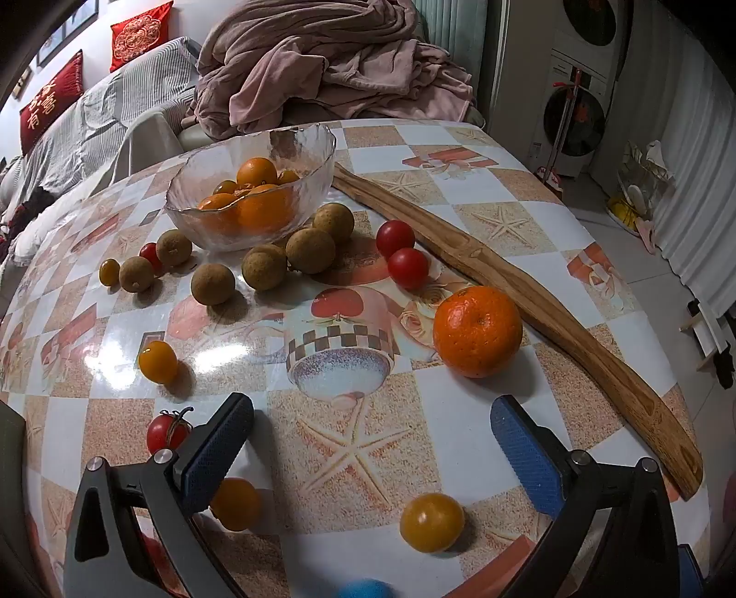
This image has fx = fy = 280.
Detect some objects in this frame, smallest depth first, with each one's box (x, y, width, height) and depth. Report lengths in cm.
yellow cherry tomato: [400, 493, 65, 60], 7.1 cm
yellow cherry tomato: [210, 477, 51, 54], 7.5 cm
red cherry tomato: [146, 411, 45, 44], 8.3 cm
yellow cherry tomato: [138, 340, 40, 45], 10.5 cm
brown longan fruit: [190, 264, 46, 42], 13.1 cm
brown longan fruit: [242, 244, 46, 47], 13.4 cm
brown longan fruit: [119, 256, 36, 37], 13.8 cm
red cherry tomato: [387, 248, 42, 41], 13.9 cm
clear glass bowl: [165, 124, 171, 127], 14.0 cm
brown longan fruit: [286, 228, 50, 46], 14.3 cm
red cherry tomato: [376, 220, 39, 40], 14.9 cm
brown longan fruit: [156, 229, 37, 38], 15.2 cm
red cherry tomato: [139, 242, 24, 30], 15.3 cm
brown longan fruit: [312, 202, 43, 42], 15.5 cm

